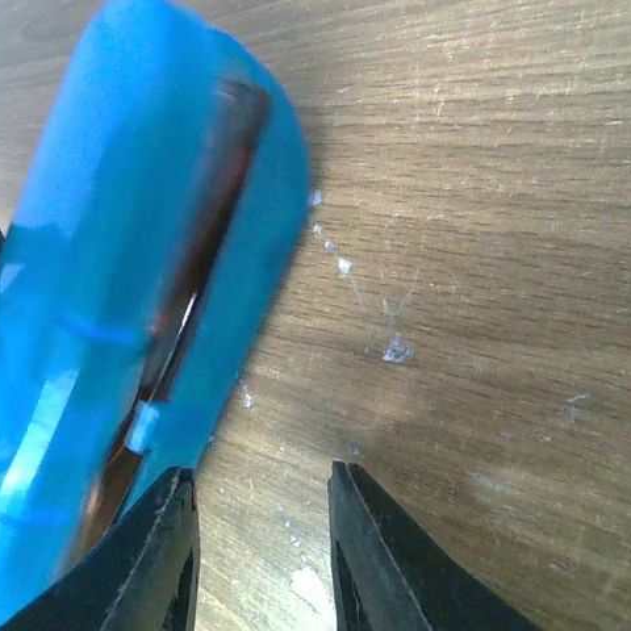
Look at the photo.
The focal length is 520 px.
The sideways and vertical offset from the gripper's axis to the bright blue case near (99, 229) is 2.8 cm to the left and 4.7 cm up.
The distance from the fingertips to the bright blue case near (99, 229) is 5.6 cm.
